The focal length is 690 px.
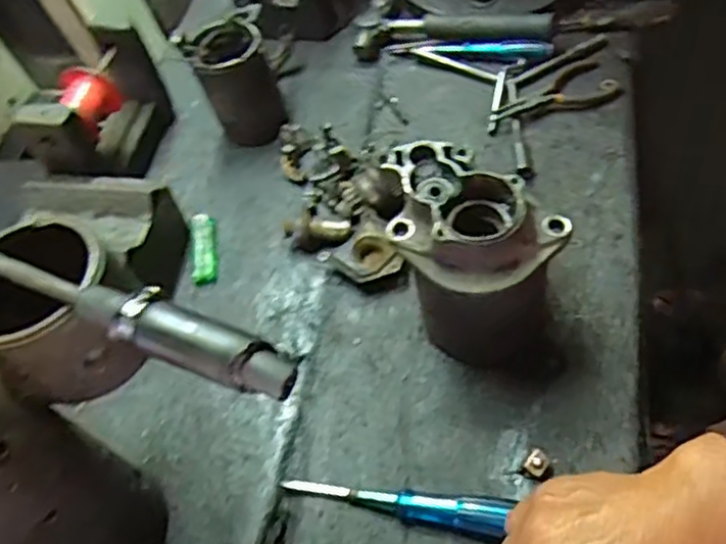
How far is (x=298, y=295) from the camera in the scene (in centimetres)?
66.9

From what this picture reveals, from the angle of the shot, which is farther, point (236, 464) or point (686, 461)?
point (236, 464)

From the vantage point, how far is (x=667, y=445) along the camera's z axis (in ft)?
4.173

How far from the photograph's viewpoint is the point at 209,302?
673 millimetres

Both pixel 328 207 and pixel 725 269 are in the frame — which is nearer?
pixel 328 207

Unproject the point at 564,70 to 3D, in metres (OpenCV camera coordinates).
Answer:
(0.230, -0.231, 0.755)

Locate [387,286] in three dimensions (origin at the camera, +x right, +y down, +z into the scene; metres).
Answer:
(0.026, 0.013, 0.657)

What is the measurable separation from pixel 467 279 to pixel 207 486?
271mm

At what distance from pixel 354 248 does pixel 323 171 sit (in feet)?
0.382

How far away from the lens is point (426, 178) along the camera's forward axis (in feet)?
1.756

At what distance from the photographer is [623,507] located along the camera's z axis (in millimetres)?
329

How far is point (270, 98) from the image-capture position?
77.1 centimetres

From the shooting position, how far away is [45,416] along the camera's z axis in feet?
1.438

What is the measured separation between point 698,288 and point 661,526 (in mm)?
1265

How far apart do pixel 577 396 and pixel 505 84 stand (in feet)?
1.235

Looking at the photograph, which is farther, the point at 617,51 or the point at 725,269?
the point at 725,269

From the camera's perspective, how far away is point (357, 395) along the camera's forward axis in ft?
1.971

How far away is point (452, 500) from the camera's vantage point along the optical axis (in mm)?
523

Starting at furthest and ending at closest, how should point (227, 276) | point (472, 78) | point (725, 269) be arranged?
point (725, 269) → point (472, 78) → point (227, 276)

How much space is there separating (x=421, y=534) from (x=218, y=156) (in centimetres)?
45.9

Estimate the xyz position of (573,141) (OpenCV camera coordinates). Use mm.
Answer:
(225, -140, 707)

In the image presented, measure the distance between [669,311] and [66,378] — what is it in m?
1.265

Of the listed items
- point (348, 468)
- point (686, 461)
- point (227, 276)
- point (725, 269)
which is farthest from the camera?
point (725, 269)
